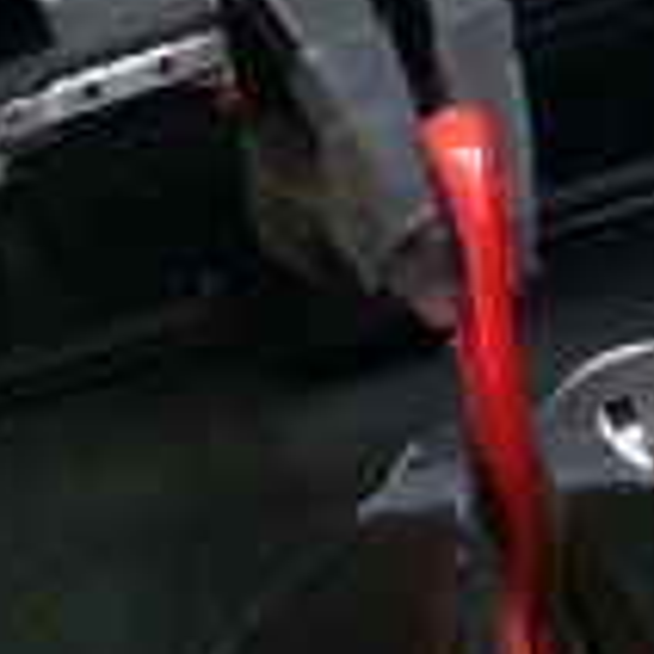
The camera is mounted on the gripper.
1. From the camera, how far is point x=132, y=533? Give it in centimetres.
55.2 centimeters
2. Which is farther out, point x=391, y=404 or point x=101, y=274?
point x=101, y=274
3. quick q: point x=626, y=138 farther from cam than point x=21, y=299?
no
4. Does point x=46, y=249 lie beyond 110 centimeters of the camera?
no
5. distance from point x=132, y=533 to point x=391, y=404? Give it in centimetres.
15.2 centimeters
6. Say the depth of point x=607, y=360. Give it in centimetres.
42.8 centimeters
